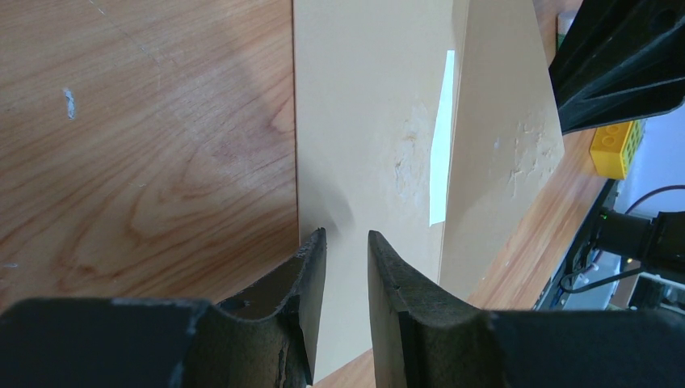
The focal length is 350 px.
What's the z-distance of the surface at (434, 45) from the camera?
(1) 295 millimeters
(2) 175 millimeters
(2) 175 millimeters
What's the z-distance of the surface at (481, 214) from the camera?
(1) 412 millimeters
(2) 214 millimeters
(2) 214 millimeters
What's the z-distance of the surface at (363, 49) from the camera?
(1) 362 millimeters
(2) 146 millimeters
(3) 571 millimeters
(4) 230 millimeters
(2) 146 millimeters
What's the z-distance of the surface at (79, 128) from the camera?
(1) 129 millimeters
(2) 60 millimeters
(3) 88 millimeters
(3) 88 millimeters
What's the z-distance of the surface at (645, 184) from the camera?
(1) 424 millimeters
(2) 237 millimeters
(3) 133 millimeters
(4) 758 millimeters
(4) 758 millimeters
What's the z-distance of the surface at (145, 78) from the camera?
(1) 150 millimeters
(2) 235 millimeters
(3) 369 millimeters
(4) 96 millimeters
(4) 96 millimeters
